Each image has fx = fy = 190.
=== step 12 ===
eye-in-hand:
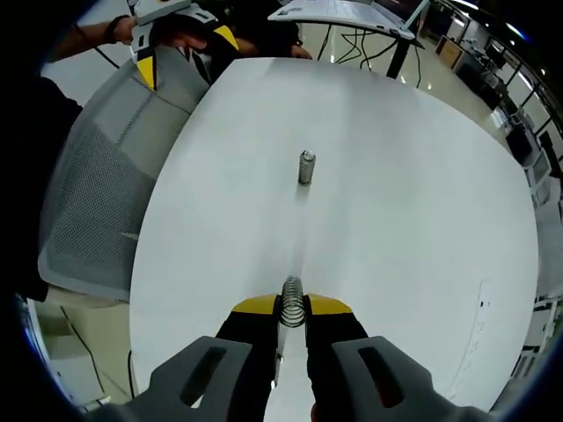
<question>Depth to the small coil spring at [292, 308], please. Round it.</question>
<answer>about 11 centimeters</answer>
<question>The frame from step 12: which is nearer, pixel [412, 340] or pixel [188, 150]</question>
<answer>pixel [412, 340]</answer>
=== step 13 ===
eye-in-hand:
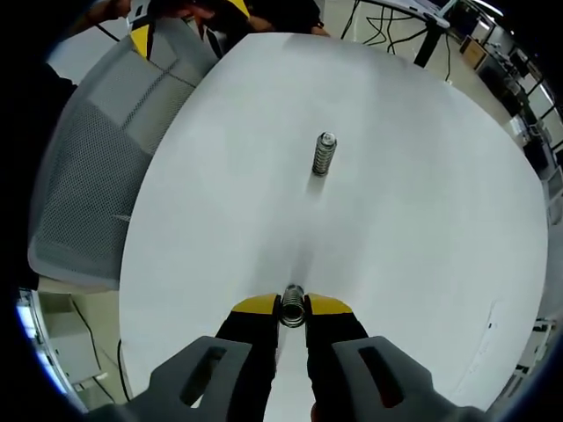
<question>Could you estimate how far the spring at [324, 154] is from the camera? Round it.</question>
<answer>about 14 centimeters</answer>
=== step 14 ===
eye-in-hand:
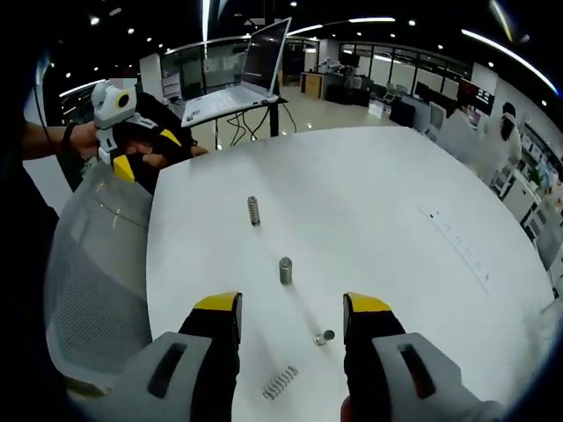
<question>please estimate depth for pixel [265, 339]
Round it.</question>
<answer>about 19 centimeters</answer>
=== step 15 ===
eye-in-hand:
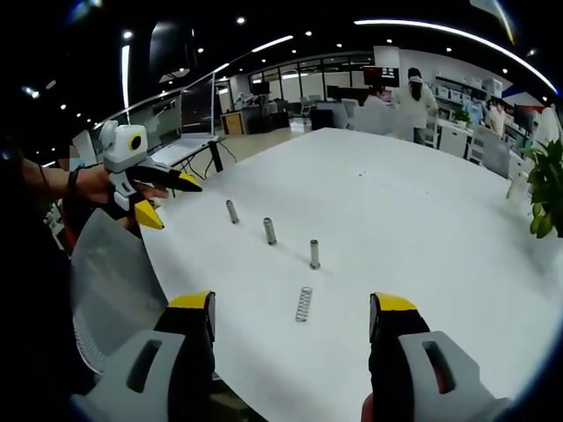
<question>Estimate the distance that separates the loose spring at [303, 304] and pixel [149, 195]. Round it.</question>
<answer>about 30 centimeters</answer>
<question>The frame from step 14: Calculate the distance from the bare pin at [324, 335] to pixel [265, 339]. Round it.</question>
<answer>about 9 centimeters</answer>
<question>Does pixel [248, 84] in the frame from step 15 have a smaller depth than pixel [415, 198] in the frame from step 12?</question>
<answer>no</answer>
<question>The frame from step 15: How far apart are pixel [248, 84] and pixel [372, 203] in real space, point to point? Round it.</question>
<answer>about 644 centimeters</answer>
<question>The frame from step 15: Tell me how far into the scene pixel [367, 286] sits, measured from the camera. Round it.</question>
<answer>about 25 centimeters</answer>
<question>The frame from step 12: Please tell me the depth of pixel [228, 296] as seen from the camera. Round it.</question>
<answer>about 19 centimeters</answer>
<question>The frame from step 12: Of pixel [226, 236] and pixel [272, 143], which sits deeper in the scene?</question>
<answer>pixel [272, 143]</answer>
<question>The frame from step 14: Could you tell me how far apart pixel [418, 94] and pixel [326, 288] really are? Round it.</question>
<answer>about 536 centimeters</answer>
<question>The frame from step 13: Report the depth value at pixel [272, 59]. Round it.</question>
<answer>about 23 centimeters</answer>
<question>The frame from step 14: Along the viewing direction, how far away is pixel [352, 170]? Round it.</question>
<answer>about 45 centimeters</answer>
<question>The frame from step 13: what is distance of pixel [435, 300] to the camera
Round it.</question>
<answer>about 15 centimeters</answer>
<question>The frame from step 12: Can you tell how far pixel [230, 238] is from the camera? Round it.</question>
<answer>about 21 centimeters</answer>
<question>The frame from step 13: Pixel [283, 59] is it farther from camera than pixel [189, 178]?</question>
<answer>yes</answer>
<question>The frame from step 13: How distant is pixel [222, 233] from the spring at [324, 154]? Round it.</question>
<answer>about 12 centimeters</answer>
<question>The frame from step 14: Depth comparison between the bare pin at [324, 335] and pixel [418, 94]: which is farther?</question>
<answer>pixel [418, 94]</answer>
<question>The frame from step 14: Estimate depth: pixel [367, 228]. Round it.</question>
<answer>about 32 centimeters</answer>
